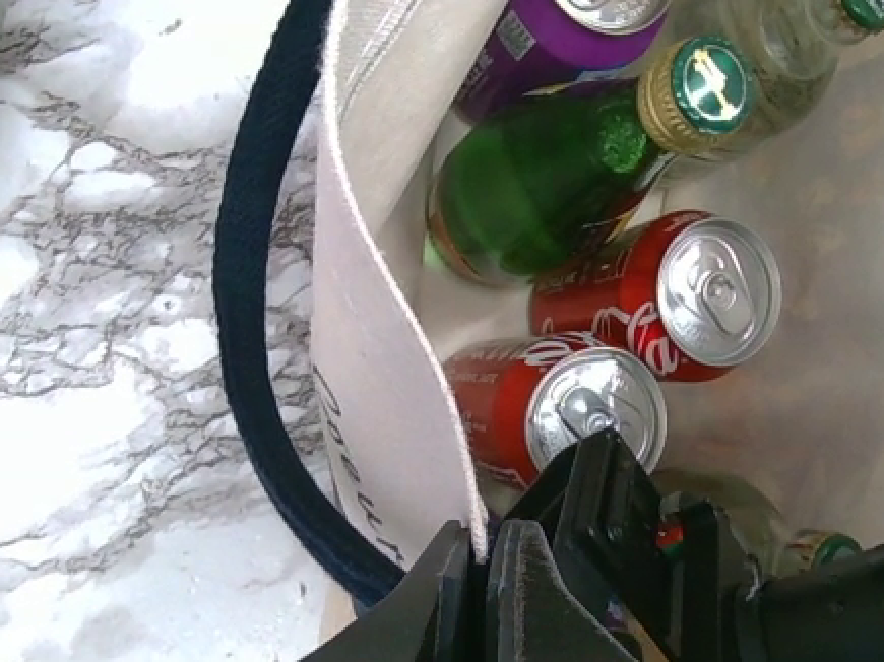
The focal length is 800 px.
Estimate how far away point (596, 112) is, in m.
0.237
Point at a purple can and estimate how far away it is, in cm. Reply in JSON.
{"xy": [586, 9], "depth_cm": 26.9}
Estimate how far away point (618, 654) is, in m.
0.085
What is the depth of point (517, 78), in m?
0.296
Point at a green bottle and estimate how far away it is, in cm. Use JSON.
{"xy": [541, 185], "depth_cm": 26.5}
